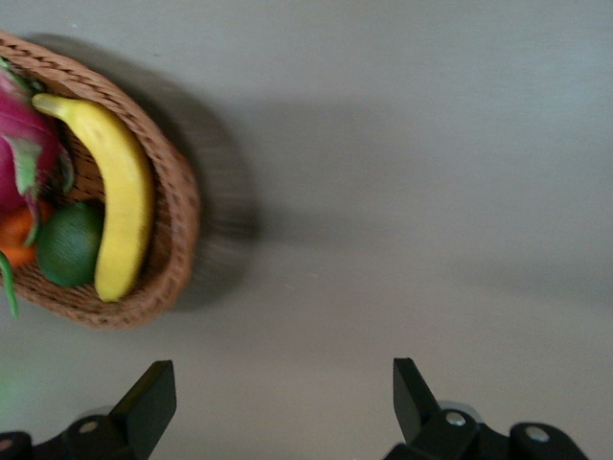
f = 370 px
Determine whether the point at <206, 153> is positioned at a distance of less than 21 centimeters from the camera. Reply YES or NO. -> NO.
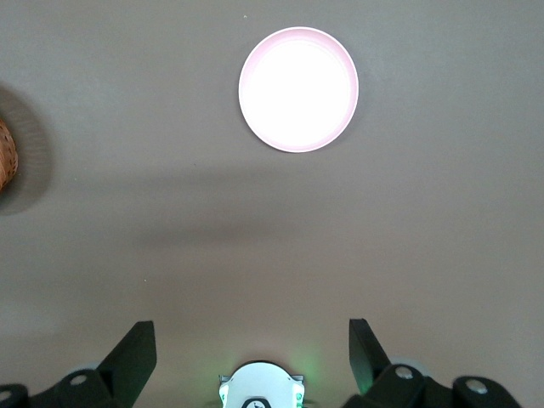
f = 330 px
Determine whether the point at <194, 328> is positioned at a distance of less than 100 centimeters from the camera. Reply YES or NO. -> YES.
